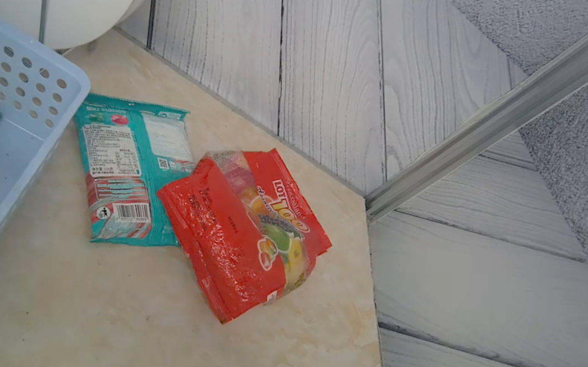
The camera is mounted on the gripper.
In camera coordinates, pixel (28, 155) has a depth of 28.9 centimeters.
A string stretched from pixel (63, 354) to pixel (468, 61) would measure 52.7 centimeters.
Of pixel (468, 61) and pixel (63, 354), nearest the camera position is pixel (63, 354).
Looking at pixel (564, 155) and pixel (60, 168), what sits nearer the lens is pixel (60, 168).
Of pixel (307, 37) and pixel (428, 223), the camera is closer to pixel (307, 37).
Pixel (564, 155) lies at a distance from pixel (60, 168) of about 55.2 centimeters.
